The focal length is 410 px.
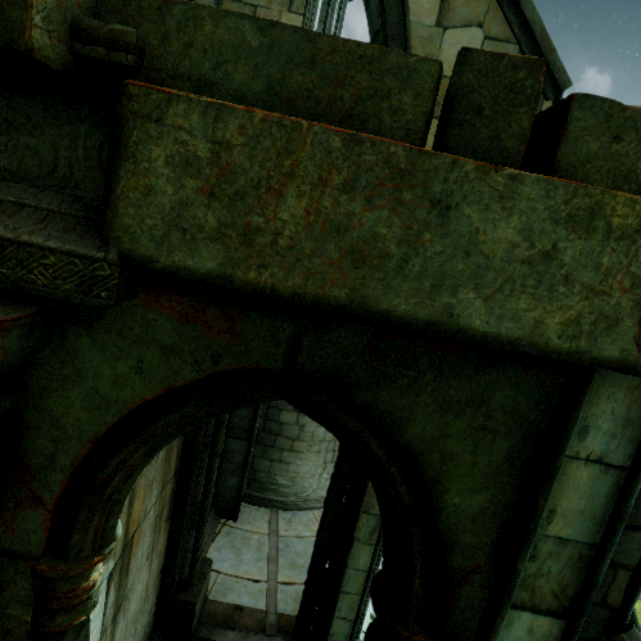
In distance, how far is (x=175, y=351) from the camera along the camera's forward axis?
2.11 m

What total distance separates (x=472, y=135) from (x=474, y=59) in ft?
0.99

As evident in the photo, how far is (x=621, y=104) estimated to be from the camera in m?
1.73

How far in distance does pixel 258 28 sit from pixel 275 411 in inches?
397

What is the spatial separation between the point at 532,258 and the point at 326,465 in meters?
11.0

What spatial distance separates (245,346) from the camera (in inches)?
82.6

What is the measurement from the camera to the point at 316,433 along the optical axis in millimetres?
11381

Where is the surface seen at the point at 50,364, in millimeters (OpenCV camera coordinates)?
(-1400, 230, 2139)

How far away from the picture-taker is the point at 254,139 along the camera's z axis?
1.75 m

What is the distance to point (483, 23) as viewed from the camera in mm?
5337

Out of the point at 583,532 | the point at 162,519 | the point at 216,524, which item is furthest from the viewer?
the point at 216,524

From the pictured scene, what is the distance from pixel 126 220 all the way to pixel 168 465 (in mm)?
5042

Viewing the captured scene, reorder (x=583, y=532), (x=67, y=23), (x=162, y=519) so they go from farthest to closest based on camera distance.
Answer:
(x=162, y=519)
(x=583, y=532)
(x=67, y=23)

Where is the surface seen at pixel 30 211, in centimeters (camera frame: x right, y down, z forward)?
(-134, -50, 192)

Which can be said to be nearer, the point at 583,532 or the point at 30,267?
the point at 30,267

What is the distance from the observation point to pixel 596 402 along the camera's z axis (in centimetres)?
205

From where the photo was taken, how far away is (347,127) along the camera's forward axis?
6.02 ft

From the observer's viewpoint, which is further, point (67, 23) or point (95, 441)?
point (95, 441)

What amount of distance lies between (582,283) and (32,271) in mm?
2442

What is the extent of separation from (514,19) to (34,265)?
6230 mm

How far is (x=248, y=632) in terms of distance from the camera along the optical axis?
760 cm

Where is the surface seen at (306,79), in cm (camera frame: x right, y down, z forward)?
(-6, -104, 180)

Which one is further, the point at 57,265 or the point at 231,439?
the point at 231,439
